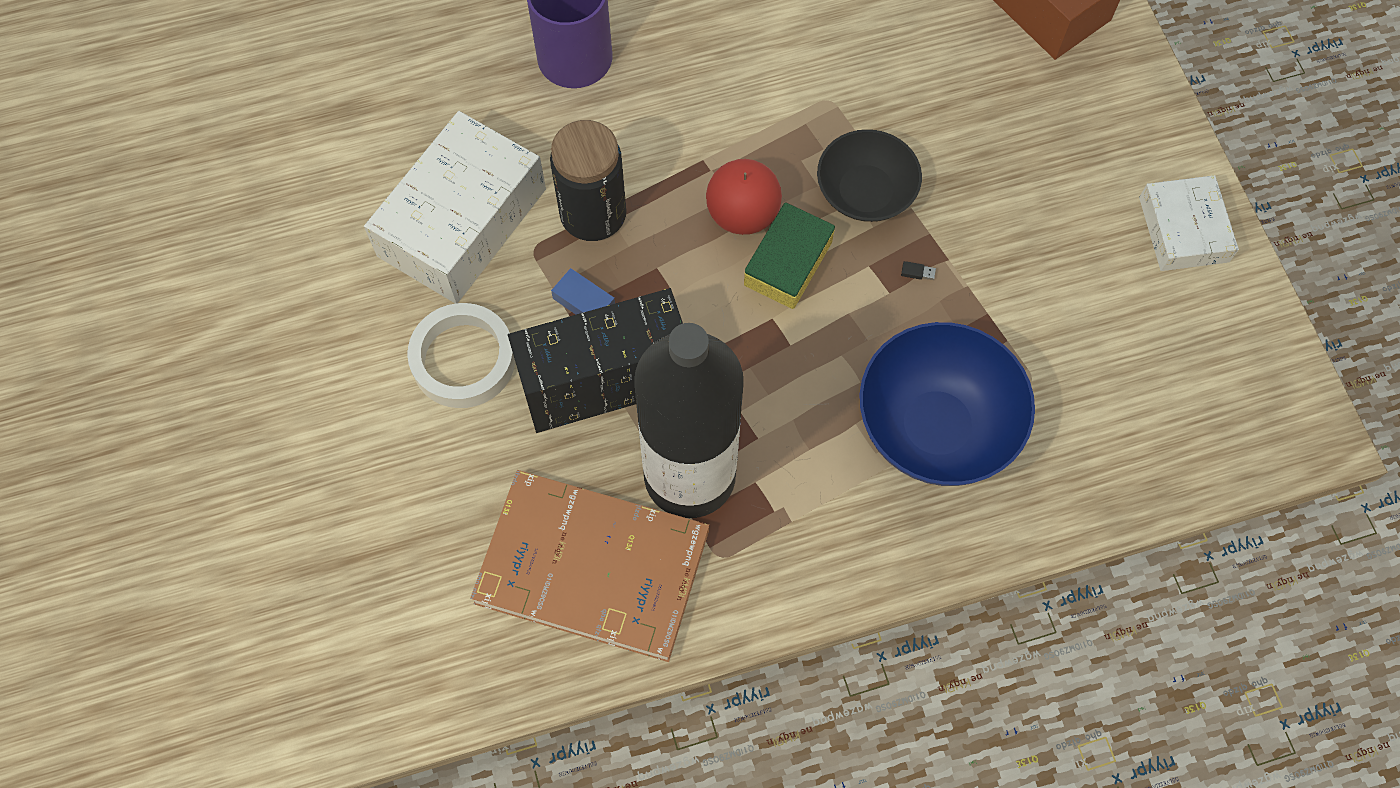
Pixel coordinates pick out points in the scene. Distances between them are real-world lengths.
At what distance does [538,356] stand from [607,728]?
97.0cm

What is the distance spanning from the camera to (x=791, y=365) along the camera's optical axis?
4.637ft

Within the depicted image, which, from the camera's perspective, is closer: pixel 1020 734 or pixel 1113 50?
pixel 1113 50

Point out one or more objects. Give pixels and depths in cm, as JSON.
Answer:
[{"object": "jar", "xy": [588, 180], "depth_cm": 135.2}, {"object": "plug", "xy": [917, 271], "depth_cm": 144.4}]

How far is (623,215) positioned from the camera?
4.768 feet

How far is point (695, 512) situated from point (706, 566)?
0.051 m

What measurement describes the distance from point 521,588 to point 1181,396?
66.3 centimetres

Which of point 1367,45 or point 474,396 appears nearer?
point 474,396

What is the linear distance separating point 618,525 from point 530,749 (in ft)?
2.933

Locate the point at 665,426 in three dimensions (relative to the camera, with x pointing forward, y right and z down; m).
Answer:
(1.140, -0.027, 0.026)

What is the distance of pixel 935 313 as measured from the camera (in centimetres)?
143.5

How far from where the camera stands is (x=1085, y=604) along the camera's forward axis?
219.3 cm

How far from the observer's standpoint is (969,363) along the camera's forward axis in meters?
1.390

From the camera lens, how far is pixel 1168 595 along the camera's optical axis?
7.213ft

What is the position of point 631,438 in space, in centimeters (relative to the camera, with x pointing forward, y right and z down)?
(138.4, -6.6, 4.3)

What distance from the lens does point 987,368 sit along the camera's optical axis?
1.382 m

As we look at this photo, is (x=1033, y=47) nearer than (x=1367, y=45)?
Yes

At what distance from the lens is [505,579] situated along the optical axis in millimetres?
1309
